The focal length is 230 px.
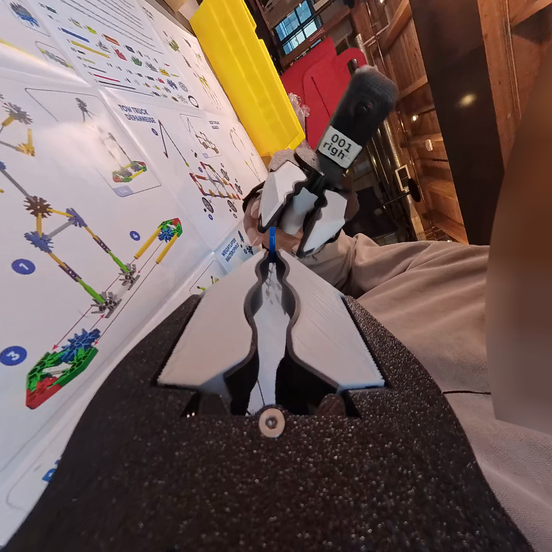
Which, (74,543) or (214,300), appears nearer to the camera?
(74,543)

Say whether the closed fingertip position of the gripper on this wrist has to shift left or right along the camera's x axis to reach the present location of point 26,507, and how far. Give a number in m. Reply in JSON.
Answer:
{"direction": "left", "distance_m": 0.081}

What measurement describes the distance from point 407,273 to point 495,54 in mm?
3976

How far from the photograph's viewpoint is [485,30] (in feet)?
8.199

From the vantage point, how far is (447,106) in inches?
130.47

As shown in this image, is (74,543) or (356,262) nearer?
(74,543)

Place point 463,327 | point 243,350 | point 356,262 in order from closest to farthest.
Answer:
point 243,350, point 463,327, point 356,262

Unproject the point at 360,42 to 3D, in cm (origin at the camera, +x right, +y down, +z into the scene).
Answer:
(180.0, -499.4, 495.8)

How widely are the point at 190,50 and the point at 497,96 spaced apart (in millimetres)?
4004

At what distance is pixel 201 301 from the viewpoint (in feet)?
0.305

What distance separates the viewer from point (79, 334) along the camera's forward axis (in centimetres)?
10.5

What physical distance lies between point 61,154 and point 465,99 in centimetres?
450.8

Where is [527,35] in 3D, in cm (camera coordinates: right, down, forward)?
(273.7, -261.6, 251.6)

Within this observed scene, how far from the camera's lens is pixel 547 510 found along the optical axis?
156 mm

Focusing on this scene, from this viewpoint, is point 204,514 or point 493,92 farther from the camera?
point 493,92

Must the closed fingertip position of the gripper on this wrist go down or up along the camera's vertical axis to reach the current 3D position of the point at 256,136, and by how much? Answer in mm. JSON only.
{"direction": "up", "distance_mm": 290}

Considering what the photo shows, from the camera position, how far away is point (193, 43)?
0.417m

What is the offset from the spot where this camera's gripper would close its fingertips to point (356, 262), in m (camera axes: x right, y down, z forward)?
(0.156, -0.012, 0.299)

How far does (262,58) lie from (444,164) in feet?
18.895

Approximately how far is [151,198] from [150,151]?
0.052 meters

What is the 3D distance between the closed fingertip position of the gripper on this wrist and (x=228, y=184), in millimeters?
214

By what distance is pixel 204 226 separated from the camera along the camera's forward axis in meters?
0.228

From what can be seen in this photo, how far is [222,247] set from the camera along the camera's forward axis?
243 millimetres

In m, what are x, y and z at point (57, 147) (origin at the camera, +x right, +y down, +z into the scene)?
(-0.122, -0.072, 0.129)

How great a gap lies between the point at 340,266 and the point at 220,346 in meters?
0.398

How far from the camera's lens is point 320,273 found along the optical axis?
17.40 inches

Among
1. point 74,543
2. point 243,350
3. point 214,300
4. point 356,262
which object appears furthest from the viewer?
point 356,262
